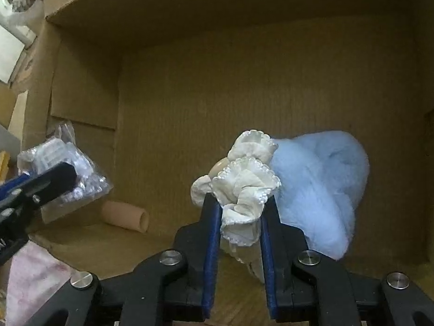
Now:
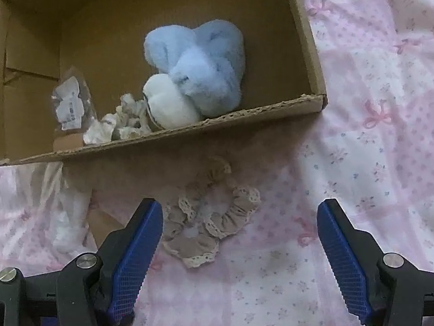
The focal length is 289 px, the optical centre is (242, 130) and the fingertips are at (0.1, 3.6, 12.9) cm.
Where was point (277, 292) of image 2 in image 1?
out of view
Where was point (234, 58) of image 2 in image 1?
[355, 192]
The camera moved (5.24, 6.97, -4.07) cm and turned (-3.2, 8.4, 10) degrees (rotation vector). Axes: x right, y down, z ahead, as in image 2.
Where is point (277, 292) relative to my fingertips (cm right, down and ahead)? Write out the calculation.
In image 1: out of view, so can't triangulate
Depth by eye ≈ 15.7 cm
Right of the camera ≈ 2.2 cm
Down from the camera ≈ 9.9 cm
From the fingertips = (right, down, depth) − fingertips = (2.2, 9.9, 15.7) − (0.1, 3.6, 12.9) = (2.1, 6.3, 2.8) cm
Would closing now pinch that exact spot? no
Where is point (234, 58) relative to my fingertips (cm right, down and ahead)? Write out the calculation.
In image 1: (355, 192)
Lens distortion: large, but it has little effect on this depth
With the camera's turn undone = (355, 192) rotated by (3.2, -8.4, -10) degrees = (315, 157)
Shift in y = 157 − 58 = 99 px
Pixels from centre = 157 − 130 = 27 px
Depth = (focal length × move down − pixels from centre × move ahead) / shift = (289 × 6.97 − 27 × (-4.07)) / 99 = (2014.33 − (-109.89)) / 99 = 2124.22 / 99 = 21.5 cm
Right of the camera ≈ -0.6 cm
Down from the camera ≈ -5.5 cm
From the fingertips = (right, down, depth) − fingertips = (-0.6, -5.5, 21.5) − (0.1, 3.6, 12.9) = (-0.7, -9.1, 8.6) cm
Would closing now pinch that exact spot? no
